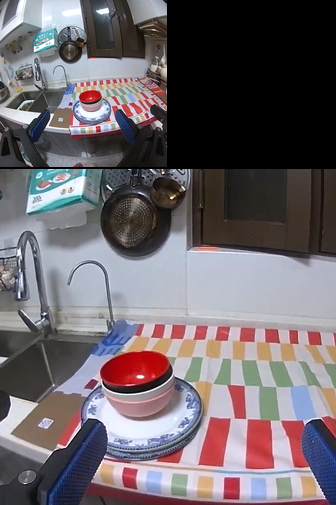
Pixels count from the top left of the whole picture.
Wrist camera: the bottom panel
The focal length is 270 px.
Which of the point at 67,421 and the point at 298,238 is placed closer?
the point at 67,421

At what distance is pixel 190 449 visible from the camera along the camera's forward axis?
395 millimetres

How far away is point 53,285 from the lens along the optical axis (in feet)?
3.101

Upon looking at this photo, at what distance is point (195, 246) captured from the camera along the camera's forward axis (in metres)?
0.812

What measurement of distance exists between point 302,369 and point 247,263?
13.58 inches

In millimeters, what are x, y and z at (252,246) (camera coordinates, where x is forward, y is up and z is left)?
(728, 269, -241)

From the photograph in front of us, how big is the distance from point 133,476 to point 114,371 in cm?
19.4

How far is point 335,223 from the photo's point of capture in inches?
26.27

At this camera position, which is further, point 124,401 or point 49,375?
point 49,375

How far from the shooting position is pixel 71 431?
440 millimetres

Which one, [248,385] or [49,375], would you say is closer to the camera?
[248,385]

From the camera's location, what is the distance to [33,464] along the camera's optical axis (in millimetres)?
423

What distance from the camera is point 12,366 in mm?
761

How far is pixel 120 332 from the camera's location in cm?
84.2

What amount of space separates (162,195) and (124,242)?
18.3cm

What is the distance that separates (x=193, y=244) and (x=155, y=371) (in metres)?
0.492

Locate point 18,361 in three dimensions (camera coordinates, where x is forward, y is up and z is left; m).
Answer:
(0.789, -0.078, 0.501)
